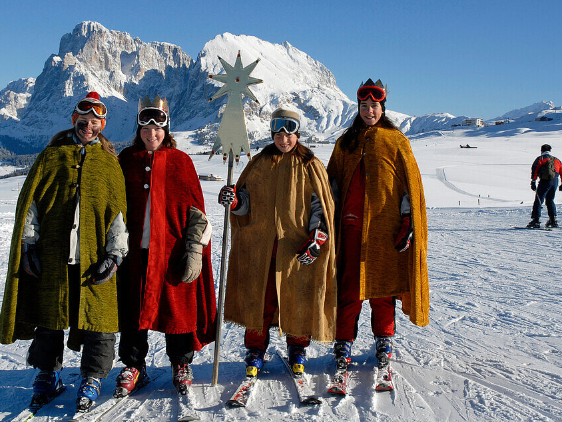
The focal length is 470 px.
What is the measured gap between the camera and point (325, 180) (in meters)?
3.48

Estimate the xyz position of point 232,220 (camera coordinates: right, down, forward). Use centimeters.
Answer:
(-37, 7, 359)

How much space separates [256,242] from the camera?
3459mm

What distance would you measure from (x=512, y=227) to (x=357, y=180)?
32.1 ft

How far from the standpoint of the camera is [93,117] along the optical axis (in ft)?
10.4

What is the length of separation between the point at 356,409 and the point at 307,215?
1.33 meters

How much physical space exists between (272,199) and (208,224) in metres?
0.50

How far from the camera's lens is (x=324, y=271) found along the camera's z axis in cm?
338

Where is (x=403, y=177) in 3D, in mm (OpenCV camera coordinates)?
(922, -253, 3604)

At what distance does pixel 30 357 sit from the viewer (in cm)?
313

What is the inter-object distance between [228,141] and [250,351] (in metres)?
1.61

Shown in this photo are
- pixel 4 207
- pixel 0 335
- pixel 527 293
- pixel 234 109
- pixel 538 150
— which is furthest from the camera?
pixel 538 150

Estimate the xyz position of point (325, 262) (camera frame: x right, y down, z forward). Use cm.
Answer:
(32, 37, 340)

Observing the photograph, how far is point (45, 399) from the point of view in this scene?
10.2 feet

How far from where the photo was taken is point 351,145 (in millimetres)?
3709

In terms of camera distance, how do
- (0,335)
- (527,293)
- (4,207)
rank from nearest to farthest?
1. (0,335)
2. (527,293)
3. (4,207)

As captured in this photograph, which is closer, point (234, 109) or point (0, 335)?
point (0, 335)

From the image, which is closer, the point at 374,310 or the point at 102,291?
the point at 102,291

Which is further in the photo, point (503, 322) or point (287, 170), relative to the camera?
point (503, 322)

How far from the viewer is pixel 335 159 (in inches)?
150

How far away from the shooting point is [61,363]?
3230mm

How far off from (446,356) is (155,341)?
8.55 ft

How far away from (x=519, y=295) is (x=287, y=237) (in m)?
3.81
